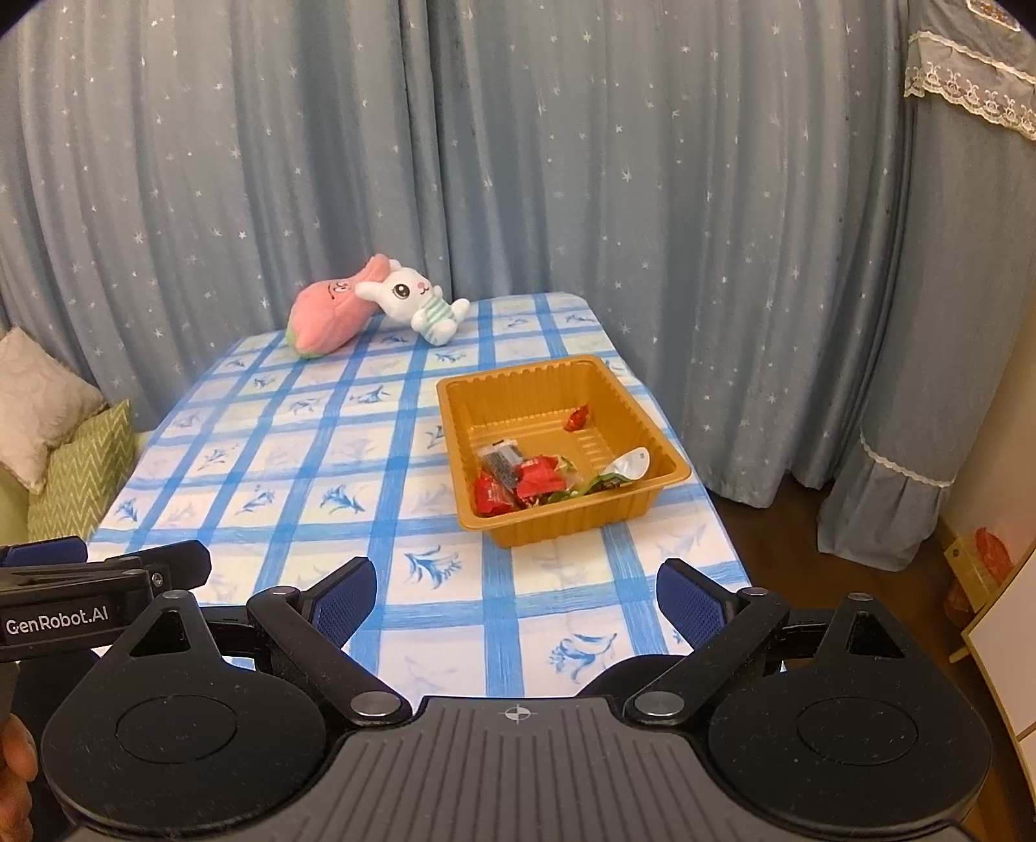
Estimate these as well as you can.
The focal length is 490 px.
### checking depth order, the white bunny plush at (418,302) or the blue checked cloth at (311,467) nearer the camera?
The blue checked cloth, it seems.

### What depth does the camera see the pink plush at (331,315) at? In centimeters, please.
Maybe 77.6 centimeters.

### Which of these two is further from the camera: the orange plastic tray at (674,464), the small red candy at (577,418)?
The small red candy, I'd say.

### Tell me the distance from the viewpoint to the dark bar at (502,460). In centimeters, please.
52.3 centimeters or so.

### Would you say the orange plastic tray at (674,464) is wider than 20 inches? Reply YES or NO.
NO

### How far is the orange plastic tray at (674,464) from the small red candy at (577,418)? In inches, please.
roughly 7.0 inches

